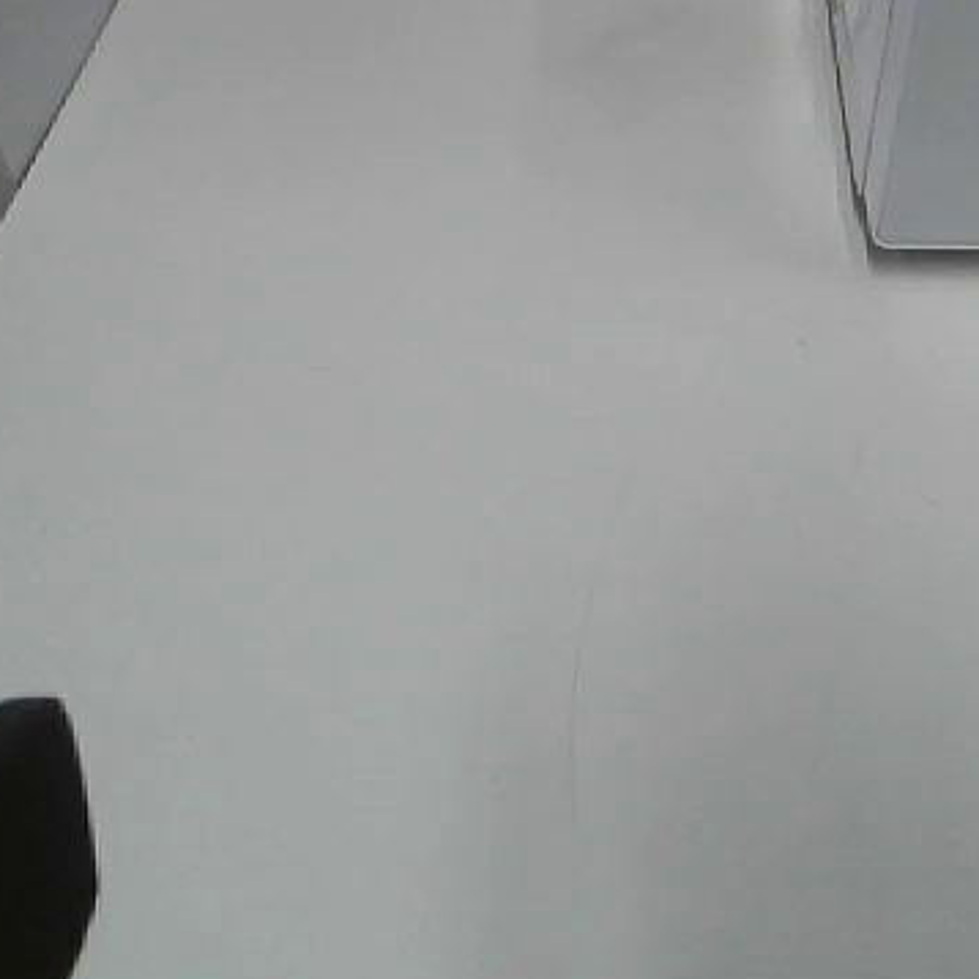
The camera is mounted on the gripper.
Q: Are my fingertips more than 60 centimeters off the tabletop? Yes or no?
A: no
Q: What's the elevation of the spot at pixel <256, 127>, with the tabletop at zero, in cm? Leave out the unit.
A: 0.0
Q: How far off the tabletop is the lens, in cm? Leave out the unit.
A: 35.7
